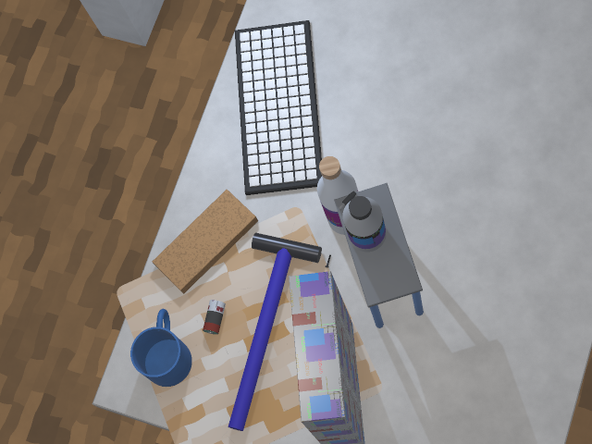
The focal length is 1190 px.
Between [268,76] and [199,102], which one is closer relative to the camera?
[268,76]

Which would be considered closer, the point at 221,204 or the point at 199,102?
the point at 221,204

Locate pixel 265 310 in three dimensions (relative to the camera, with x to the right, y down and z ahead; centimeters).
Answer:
(-4.7, 13.9, 186.3)

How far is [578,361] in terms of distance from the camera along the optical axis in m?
1.794

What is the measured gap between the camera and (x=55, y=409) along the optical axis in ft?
9.137

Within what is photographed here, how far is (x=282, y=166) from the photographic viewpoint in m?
1.948

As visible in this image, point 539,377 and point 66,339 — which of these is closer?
point 539,377

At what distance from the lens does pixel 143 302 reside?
6.310 ft

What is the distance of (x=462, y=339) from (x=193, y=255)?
1.471ft

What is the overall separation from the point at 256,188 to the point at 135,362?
1.141 ft

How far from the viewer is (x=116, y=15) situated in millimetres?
2920

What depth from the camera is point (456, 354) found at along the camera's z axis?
182.3cm

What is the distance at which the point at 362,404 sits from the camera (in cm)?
182.0

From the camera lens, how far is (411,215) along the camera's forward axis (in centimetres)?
190.5

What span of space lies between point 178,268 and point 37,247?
1110 millimetres

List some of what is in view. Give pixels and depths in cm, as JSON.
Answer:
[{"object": "battery", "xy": [214, 316], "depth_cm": 187.1}, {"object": "bottle", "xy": [364, 224], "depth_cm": 161.1}]

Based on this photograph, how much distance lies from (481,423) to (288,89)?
636 millimetres

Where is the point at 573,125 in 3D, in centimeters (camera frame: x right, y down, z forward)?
(44.7, -15.6, 191.4)
